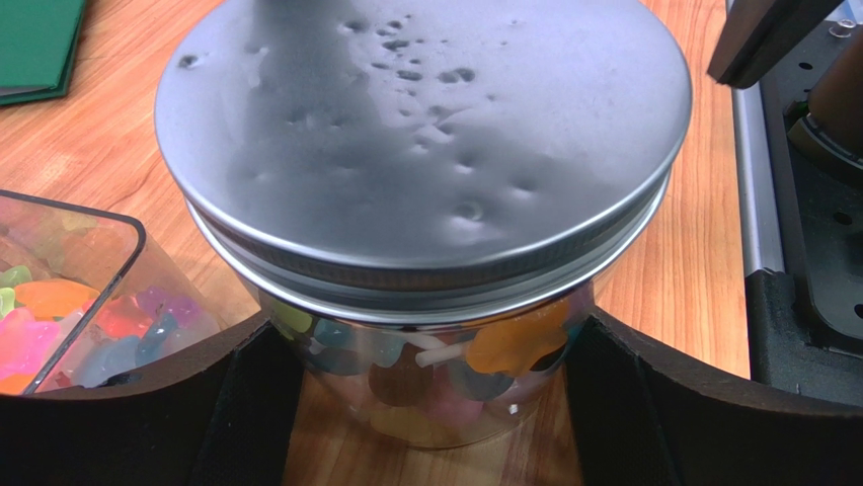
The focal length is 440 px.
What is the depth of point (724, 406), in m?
0.06
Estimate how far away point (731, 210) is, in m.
0.18
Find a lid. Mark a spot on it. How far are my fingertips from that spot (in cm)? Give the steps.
Where the fingertips would meet: pixel (435, 301), depth ≈ 14.9 cm
Lid: pixel (417, 146), depth ≈ 5.7 cm
Forward = object depth - fingertip depth = 5.7 - 14.9 = -9.2 cm
Right of the fingertips ≈ -0.2 cm
Down from the fingertips ≈ -3.2 cm
Straight-line distance = √(forward² + right² + down²) = √((-9.2)² + (-0.2)² + (-3.2)²) = 9.7 cm
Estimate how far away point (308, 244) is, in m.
0.05
